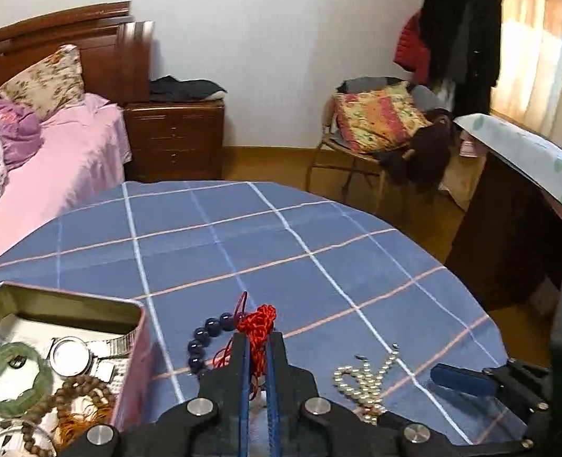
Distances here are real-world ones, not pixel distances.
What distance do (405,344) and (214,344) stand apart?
0.572 feet

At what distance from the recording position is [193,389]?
21.2 cm

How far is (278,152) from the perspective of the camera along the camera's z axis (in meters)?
2.271

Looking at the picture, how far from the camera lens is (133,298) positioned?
275mm

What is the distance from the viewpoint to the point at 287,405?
76 mm

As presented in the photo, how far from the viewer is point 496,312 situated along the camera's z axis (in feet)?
4.126

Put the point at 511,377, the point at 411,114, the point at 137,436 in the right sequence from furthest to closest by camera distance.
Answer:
the point at 411,114 → the point at 511,377 → the point at 137,436

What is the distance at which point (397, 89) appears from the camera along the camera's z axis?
1.472 meters

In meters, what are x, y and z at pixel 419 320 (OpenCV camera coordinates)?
(0.142, 0.090, 0.299)

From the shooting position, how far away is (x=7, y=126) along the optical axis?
2.568 ft

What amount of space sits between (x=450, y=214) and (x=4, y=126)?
2434 millimetres

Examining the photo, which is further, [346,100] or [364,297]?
[346,100]

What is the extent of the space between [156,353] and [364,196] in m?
1.781

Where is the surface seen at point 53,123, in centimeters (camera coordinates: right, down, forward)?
(-104.6, -52.8, 119.0)

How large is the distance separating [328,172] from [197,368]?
2007 millimetres

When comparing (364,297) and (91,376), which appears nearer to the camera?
(91,376)

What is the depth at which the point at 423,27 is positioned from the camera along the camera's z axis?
1529 millimetres

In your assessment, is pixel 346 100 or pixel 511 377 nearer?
pixel 511 377

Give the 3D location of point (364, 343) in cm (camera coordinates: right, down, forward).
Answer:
(7.6, 10.2, 27.3)

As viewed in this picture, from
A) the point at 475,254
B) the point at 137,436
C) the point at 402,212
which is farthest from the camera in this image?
the point at 402,212

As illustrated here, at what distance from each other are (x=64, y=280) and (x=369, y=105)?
149.8cm

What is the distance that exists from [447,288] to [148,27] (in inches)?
71.91

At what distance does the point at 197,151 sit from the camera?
5.480 ft
